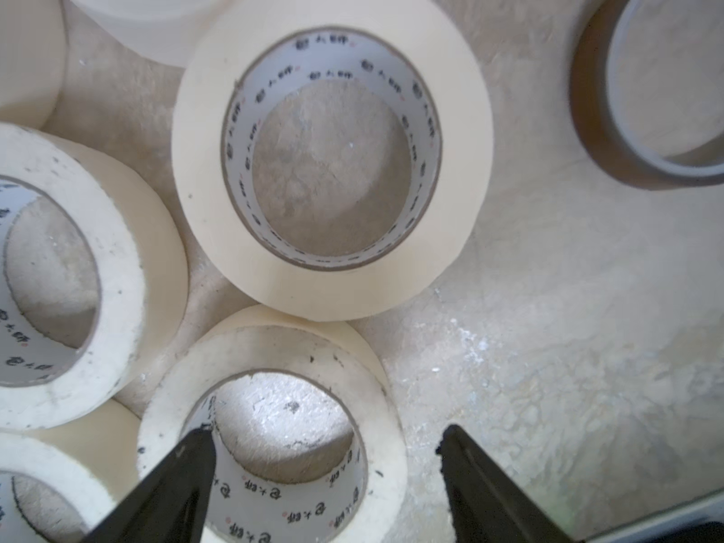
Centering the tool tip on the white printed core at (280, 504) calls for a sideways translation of 2.2 cm to the left.
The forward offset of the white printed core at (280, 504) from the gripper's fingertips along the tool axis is 2.7 cm.
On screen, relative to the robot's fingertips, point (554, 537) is lower.
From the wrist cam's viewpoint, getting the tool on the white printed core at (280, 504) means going down.
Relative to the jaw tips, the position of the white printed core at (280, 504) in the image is lower.
